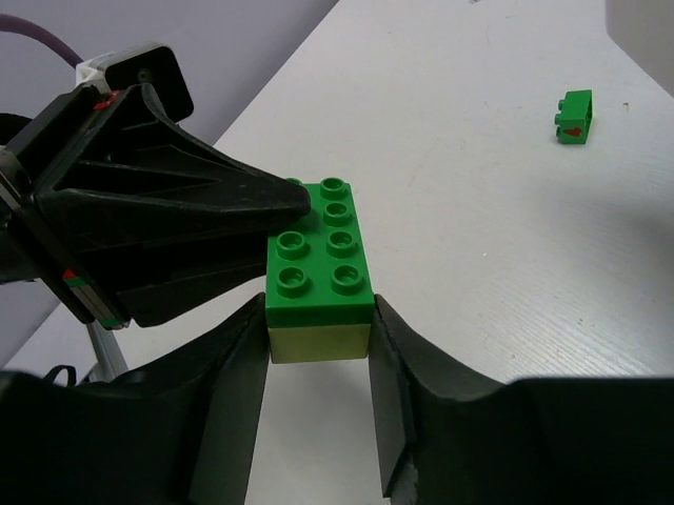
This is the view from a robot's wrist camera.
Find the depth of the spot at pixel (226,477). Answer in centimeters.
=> Approximately 9 centimeters.
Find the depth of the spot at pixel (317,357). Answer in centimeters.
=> Approximately 14 centimeters.
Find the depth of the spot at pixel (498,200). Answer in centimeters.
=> Approximately 37 centimeters.
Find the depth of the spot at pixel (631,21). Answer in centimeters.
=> Approximately 19 centimeters.
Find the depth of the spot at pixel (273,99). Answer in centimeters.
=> Approximately 65 centimeters.
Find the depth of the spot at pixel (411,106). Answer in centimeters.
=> Approximately 48 centimeters.
